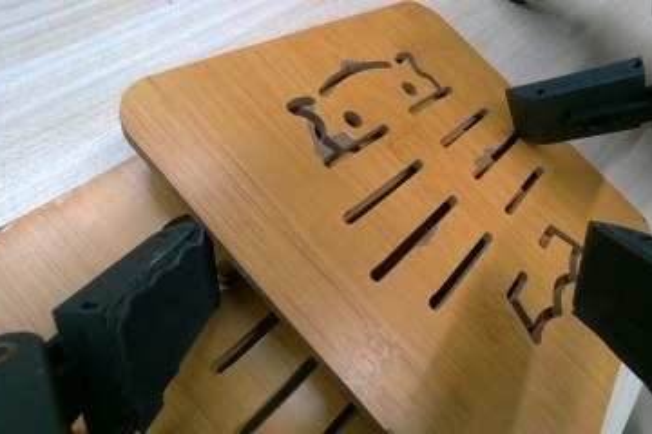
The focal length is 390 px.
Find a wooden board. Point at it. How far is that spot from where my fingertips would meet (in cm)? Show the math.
Where the fingertips would meet: pixel (394, 243), depth ~ 11.4 cm
Wooden board: pixel (249, 122), depth ~ 10.2 cm
Ahead = object depth - fingertip depth = 10.2 - 11.4 = -1.2 cm
Right of the fingertips ~ -3.9 cm
Down from the fingertips ~ -3.2 cm
Total distance = sqrt(ahead**2 + right**2 + down**2) = sqrt((-1.2)**2 + (-3.9)**2 + (-3.2)**2) = 5.2 cm
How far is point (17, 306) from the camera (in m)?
0.09
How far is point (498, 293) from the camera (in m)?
0.11
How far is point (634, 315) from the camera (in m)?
0.07
